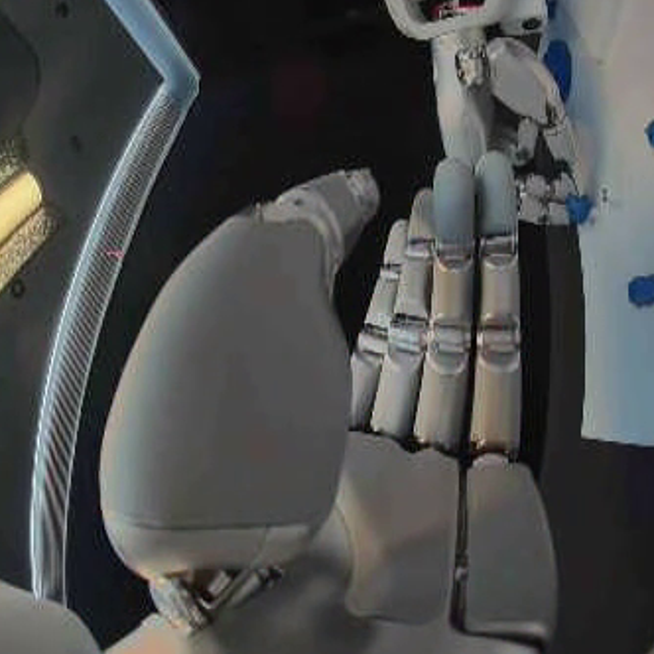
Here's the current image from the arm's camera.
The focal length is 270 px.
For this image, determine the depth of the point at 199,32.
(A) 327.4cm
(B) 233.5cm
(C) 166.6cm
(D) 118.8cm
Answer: D
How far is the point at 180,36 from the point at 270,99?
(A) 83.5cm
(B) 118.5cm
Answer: B
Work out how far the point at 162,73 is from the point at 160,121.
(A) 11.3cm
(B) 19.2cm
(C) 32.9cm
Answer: C
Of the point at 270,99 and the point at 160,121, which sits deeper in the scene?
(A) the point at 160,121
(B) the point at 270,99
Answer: A
